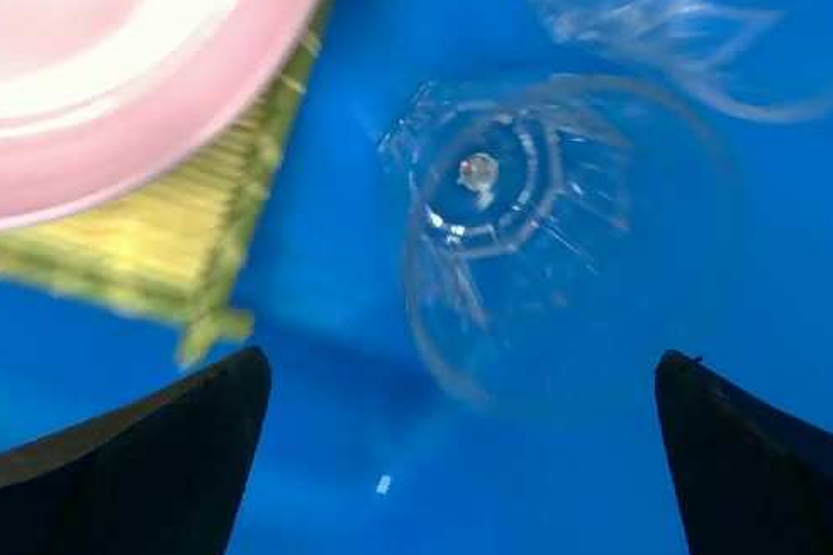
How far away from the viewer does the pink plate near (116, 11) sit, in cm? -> 17.2
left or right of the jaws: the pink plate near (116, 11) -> left
